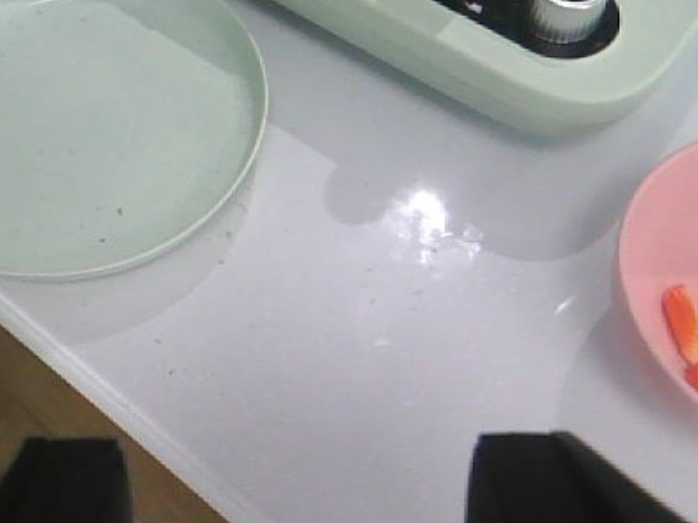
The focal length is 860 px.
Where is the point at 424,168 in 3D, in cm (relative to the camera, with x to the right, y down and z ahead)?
(3.5, -4.4, 40.7)

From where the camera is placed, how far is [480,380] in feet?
1.185

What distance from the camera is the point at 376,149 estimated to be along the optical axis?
0.411 meters

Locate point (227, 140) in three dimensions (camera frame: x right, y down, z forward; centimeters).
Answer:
(-5.7, -5.7, 40.0)

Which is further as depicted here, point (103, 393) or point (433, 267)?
point (433, 267)

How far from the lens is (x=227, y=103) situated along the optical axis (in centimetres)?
41.0

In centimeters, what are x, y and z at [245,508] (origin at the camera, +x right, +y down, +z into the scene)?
(-4.0, 9.5, 32.9)

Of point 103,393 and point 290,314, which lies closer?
point 103,393

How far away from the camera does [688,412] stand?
31.3 cm

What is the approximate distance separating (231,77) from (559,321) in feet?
0.627

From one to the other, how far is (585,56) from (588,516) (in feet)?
0.973

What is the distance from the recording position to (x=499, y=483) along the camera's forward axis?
102mm

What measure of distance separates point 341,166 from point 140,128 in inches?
3.82

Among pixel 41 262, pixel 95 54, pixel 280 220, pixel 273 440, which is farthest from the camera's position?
pixel 95 54

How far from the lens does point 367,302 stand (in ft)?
1.225

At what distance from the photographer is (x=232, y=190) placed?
1.202 feet

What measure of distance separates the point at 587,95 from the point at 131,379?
0.218 metres

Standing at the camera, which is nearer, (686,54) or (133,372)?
(133,372)

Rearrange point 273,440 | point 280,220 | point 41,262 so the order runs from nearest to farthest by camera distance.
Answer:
point 273,440 → point 41,262 → point 280,220

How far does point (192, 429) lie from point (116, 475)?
0.245m

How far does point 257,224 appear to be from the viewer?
1.270 ft

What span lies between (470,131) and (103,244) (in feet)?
0.592

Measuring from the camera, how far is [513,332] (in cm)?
37.2
